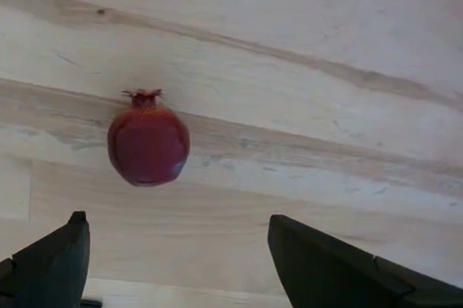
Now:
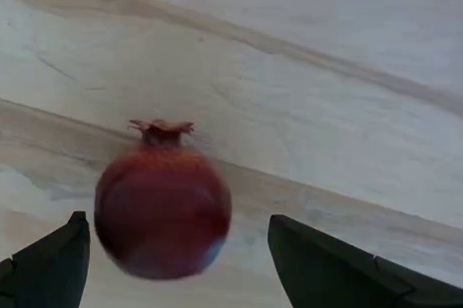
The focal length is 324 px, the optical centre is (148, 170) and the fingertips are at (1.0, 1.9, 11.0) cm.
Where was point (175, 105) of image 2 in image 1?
[148, 78]
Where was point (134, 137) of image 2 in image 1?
[125, 101]
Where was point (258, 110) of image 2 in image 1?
[201, 77]
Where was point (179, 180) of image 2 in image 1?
[157, 122]
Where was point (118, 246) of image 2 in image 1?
[124, 168]
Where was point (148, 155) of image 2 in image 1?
[137, 112]
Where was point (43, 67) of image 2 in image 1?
[61, 61]
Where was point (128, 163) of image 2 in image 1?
[126, 117]
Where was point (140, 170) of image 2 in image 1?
[134, 119]
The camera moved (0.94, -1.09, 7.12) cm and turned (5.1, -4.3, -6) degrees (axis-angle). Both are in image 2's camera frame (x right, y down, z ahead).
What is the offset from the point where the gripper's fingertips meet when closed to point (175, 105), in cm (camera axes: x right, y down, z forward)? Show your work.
Same point in image 1: (148, 78)
Lens distortion: small
With the camera's turn undone = (148, 78) rotated by (-5.1, 4.3, 6) degrees = (180, 110)
Shift in x = 180 − 175 = 5 px, too small to triangulate
Depth by eye ≈ 11.9 cm
Right of the camera = (x − centre x) × depth ÷ focal length = (175 − 148) × 11.9 ÷ 324 = 1.0 cm
Down from the camera = (y − centre y) × depth ÷ focal length = (105 − 170) × 11.9 ÷ 324 = -2.4 cm
Offset = (right, down, depth) − fingertips = (1.0, -2.4, 11.9) − (1.0, 1.9, 11.0) = (0.0, -4.3, 0.9) cm
Would closing now pinch that exact spot? no
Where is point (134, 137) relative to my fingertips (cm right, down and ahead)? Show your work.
Same point in image 1: (125, 101)
Lens distortion: small
With the camera's turn undone = (125, 101) rotated by (-5.1, 4.3, 6) degrees = (155, 130)
Shift in x = 155 − 134 = 21 px
Pixels from centre = 155 − 148 = 7 px
Depth = (focal length × move right − pixels from centre × move ahead) ÷ shift = (324 × 0.94 − 7 × 7.12) ÷ 21 = (304.56 − 49.84) ÷ 21 = 254.72 ÷ 21 = 12.1 cm
Right of the camera = (x − centre x) × depth ÷ focal length = (134 − 148) × 12.1 ÷ 324 = -0.5 cm
Down from the camera = (y − centre y) × depth ÷ focal length = (137 − 170) × 12.1 ÷ 324 = -1.2 cm
Offset = (right, down, depth) − fingertips = (-0.5, -1.2, 12.1) − (1.0, 1.9, 11.0) = (-1.5, -3.1, 1.1) cm
Would closing now pinch that exact spot? no
